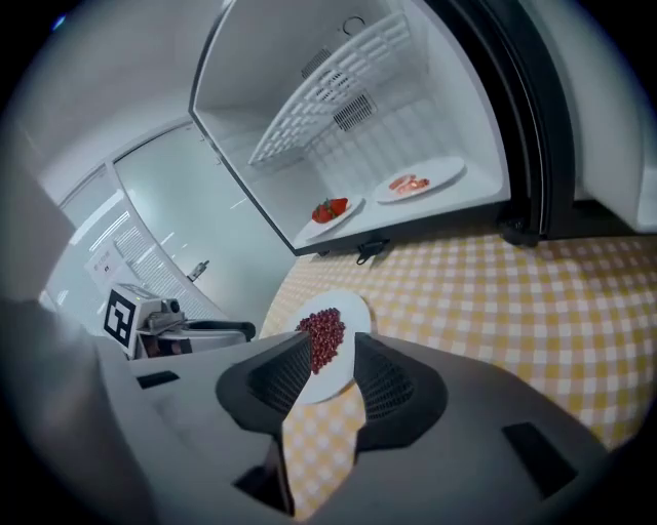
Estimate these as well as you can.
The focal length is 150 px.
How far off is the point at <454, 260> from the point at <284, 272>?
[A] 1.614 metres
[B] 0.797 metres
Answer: A
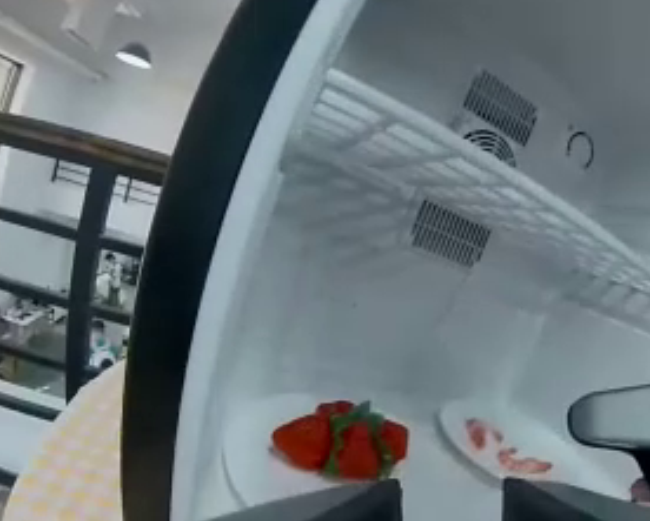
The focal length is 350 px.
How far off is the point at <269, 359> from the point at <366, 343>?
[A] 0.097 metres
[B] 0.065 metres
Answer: A
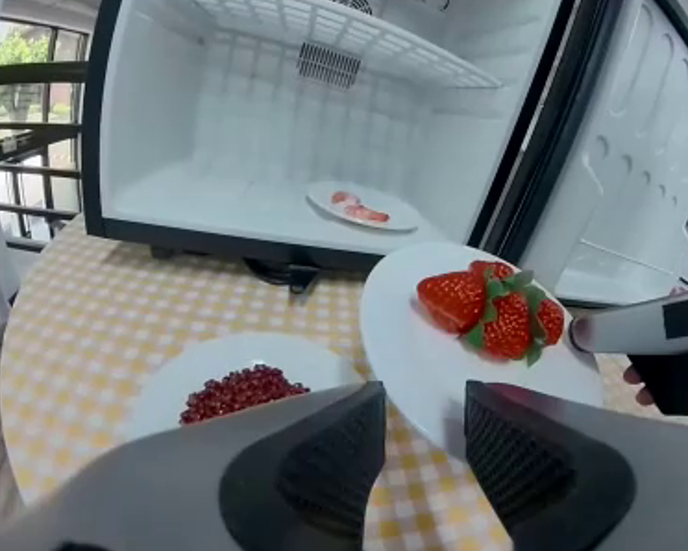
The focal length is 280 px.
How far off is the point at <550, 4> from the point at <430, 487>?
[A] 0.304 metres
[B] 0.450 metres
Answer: B
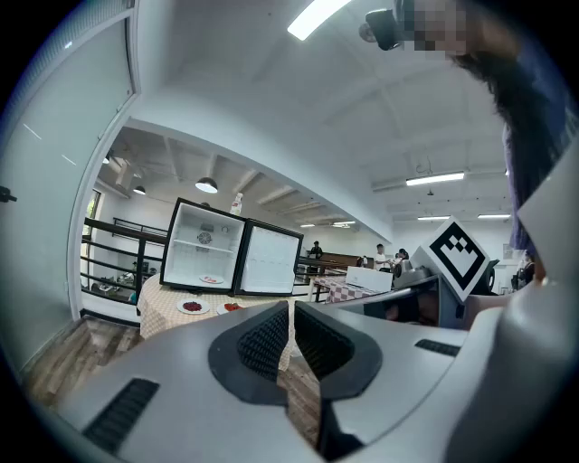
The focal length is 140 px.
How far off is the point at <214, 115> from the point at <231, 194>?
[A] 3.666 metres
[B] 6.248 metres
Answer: A
